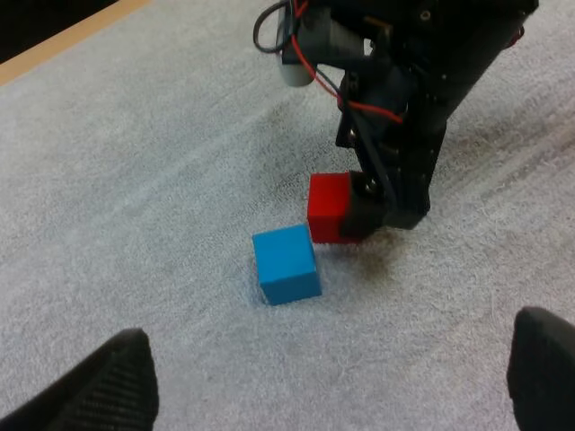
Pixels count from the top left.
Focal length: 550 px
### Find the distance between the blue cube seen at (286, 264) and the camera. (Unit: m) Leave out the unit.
0.360

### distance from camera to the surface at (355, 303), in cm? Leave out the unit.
38.1

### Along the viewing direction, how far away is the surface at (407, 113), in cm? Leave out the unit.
30.9

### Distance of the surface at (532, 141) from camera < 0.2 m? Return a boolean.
false

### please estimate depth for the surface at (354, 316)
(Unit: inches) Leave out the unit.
14.8

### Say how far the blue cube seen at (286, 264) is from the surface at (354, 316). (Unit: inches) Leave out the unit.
2.4

